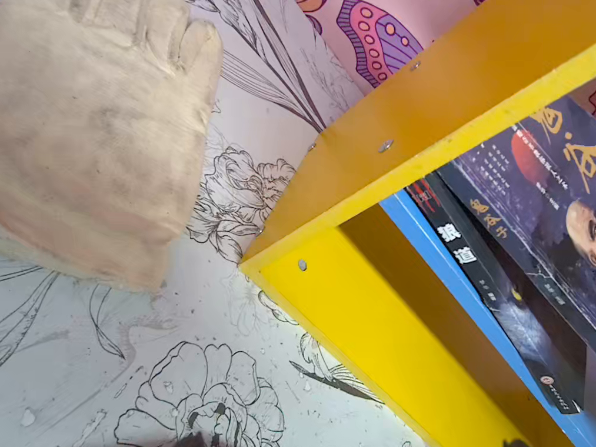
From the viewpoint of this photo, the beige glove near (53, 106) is 26 centimeters away.
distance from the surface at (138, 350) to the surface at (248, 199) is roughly 14 centimeters
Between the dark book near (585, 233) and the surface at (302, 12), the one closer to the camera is the dark book near (585, 233).
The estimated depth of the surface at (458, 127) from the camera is 18 centimeters.
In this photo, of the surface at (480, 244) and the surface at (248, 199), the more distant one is the surface at (248, 199).
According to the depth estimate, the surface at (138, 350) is 24 centimeters from the camera.
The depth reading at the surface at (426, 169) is 20 centimeters.
